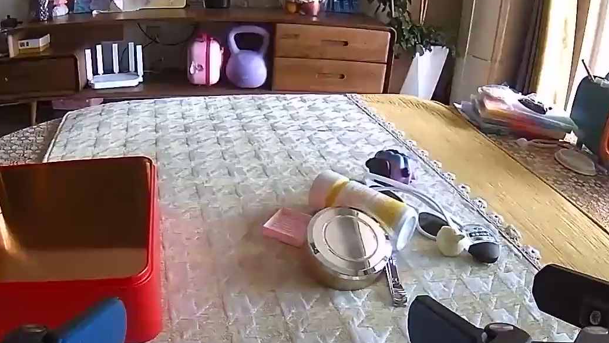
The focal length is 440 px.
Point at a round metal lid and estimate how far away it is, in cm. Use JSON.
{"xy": [349, 242], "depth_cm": 36.4}
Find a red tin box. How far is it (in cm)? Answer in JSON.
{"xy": [42, 242], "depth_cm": 38.6}
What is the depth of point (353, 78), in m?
1.82
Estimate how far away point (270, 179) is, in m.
0.52
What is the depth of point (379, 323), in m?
0.33
